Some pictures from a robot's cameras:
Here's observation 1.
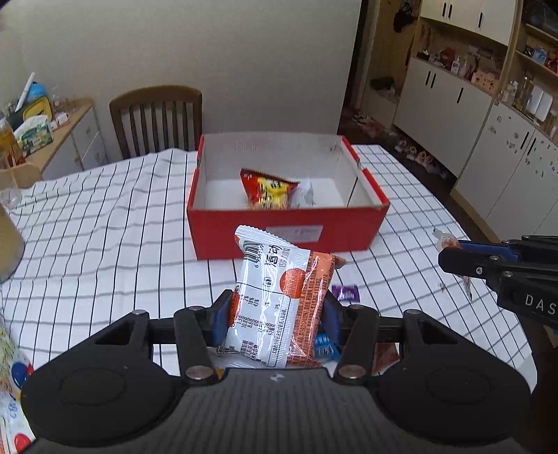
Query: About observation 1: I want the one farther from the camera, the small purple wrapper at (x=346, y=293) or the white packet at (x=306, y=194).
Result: the white packet
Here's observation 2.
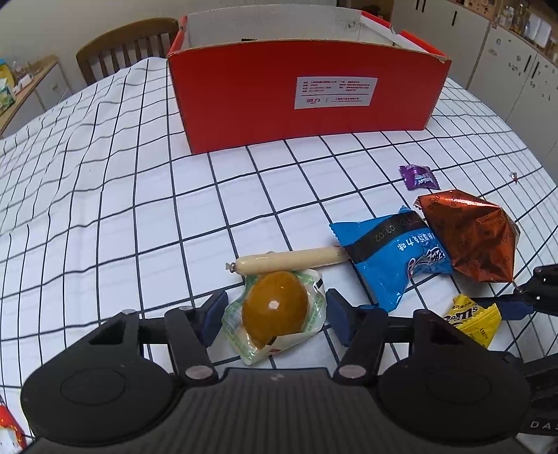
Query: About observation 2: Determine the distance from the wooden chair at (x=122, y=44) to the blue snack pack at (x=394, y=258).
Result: 45.0 inches
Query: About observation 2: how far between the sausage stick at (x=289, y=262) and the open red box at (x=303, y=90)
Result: 5.8 inches
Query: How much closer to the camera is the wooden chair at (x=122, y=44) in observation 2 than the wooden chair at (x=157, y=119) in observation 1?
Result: 14.4 inches
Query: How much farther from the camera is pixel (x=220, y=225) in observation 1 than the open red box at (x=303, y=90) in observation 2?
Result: 5.0 inches
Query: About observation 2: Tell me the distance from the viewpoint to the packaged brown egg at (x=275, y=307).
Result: 5.1 inches
